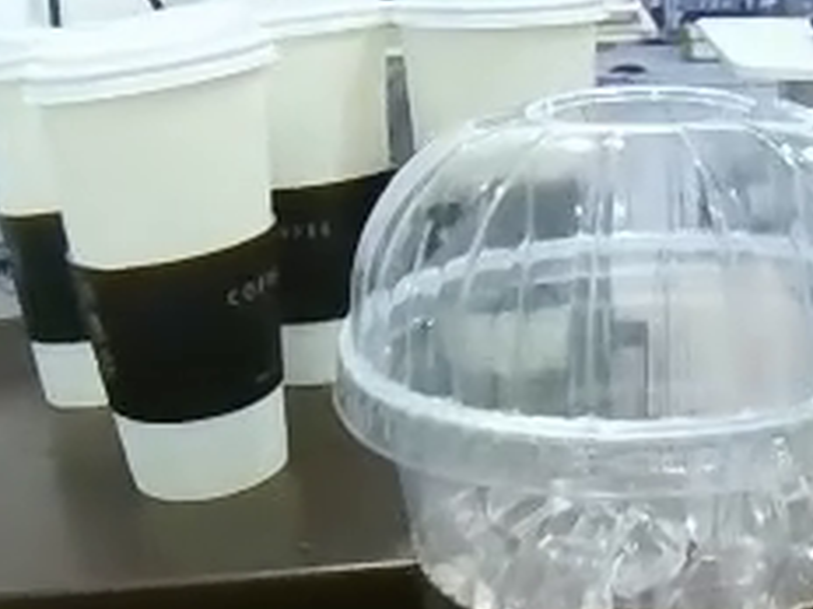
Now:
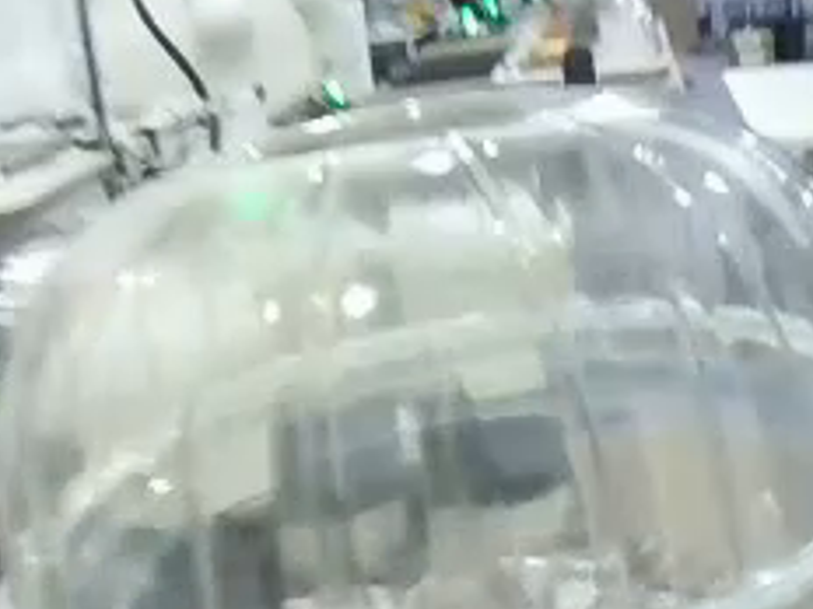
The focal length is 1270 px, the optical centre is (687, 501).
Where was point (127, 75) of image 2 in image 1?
[88, 6]
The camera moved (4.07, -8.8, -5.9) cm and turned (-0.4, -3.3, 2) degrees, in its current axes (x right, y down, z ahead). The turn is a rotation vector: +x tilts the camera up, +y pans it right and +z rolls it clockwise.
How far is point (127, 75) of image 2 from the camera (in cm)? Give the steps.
In image 1: (88, 6)
Lens distortion: too large to triangulate
Depth ≈ 229.2 cm
